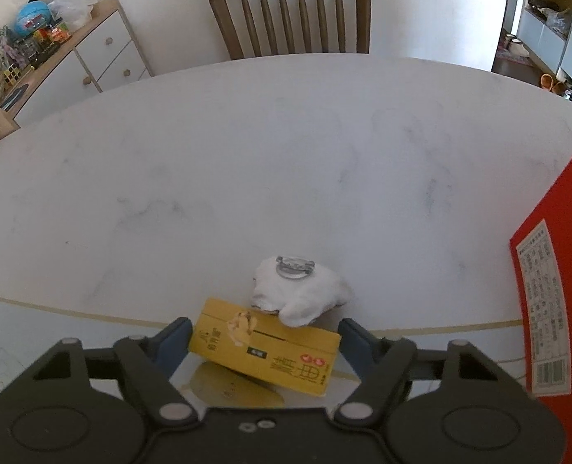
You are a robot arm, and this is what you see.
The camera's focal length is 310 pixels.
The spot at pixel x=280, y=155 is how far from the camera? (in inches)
9.3
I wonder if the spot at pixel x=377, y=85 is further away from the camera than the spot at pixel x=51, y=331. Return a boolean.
true
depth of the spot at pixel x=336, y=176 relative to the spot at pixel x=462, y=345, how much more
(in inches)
5.5
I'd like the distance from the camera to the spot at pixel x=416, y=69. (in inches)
11.1
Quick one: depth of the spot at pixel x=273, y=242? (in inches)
7.8
